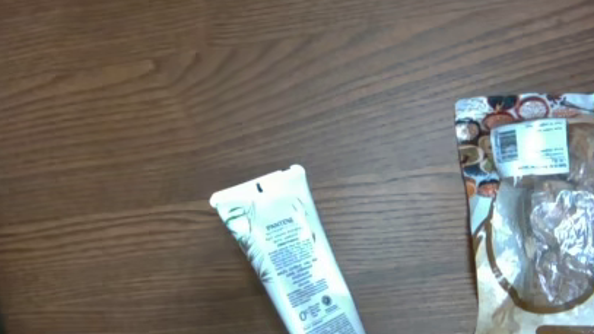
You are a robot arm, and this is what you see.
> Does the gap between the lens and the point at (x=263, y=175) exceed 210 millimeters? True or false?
true
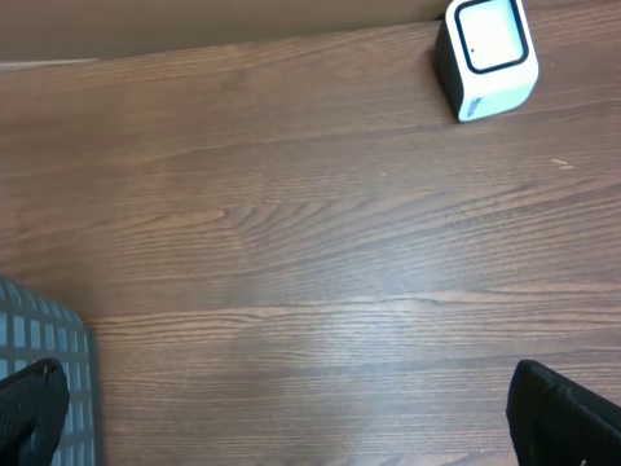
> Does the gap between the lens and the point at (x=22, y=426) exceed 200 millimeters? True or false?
false
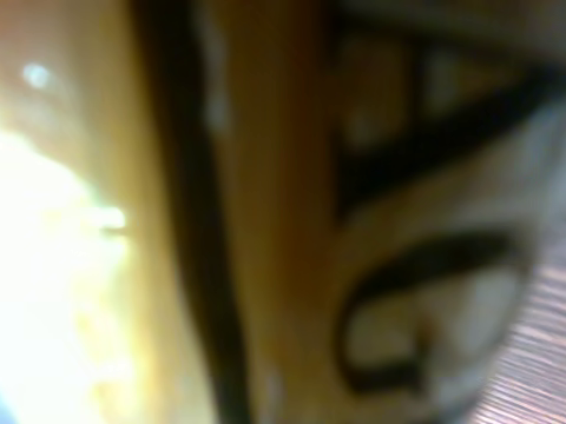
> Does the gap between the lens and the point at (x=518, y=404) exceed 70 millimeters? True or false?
true
